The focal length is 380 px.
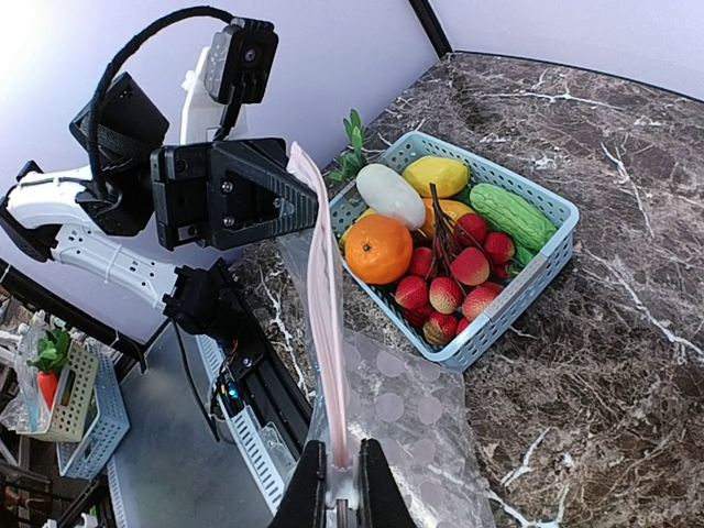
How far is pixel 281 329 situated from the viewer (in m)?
0.568

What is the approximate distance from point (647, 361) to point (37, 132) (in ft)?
2.967

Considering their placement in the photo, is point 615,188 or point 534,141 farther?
point 534,141

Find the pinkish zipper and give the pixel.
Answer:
[322,297]

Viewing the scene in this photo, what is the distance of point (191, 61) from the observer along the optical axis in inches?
22.24

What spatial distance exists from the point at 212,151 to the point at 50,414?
0.678 metres

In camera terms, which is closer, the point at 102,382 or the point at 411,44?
the point at 102,382

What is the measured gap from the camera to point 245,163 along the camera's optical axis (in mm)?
200

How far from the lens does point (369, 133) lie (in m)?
0.738

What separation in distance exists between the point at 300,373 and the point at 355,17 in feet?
2.281

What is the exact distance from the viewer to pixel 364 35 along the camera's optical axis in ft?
2.315

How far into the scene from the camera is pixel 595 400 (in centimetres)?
28.7

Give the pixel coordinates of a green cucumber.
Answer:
(512, 215)

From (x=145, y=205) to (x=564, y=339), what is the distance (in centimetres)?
42.8

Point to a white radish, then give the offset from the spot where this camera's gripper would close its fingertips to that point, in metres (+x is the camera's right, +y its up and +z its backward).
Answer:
(389, 196), offset (0.057, 0.132, -0.345)

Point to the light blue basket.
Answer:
[516, 307]

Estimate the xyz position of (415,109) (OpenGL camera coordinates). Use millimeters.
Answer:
(147, 308, -700)

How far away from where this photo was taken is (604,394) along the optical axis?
11.21 inches

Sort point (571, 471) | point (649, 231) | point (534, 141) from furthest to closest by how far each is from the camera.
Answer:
point (534, 141) → point (649, 231) → point (571, 471)

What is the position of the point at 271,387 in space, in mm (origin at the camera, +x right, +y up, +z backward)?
(-100, -176, -512)

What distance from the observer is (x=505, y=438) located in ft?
1.046
